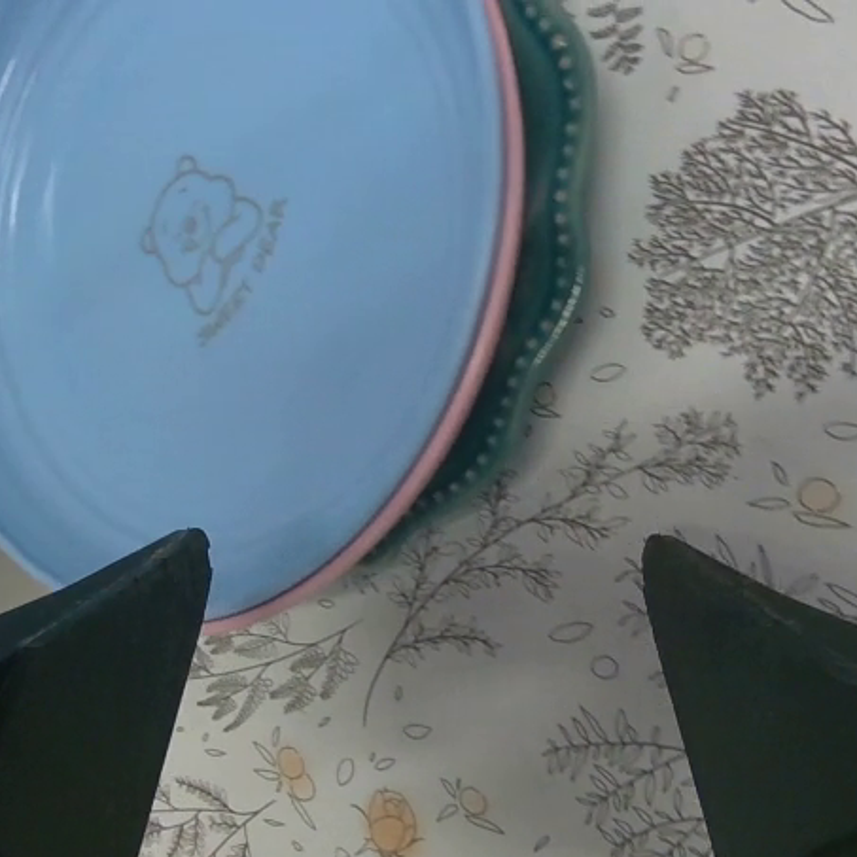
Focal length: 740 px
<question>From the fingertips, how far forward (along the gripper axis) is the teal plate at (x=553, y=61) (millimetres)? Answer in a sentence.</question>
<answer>The axial distance from the jaws to the teal plate at (x=553, y=61) is 82 millimetres.</answer>
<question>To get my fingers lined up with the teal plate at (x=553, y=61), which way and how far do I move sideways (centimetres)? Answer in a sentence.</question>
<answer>For the fingers to line up with the teal plate at (x=553, y=61), the hand should shift 2.6 centimetres right.</answer>
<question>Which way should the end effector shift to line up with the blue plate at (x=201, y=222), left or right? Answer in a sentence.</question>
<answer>To grasp the blue plate at (x=201, y=222), the jaws have to slide left.</answer>
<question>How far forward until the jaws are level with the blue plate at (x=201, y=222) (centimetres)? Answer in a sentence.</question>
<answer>The axial distance from the jaws to the blue plate at (x=201, y=222) is 9.6 centimetres.</answer>
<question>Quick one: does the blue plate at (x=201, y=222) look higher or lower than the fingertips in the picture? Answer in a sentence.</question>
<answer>The blue plate at (x=201, y=222) is higher in the picture.</answer>
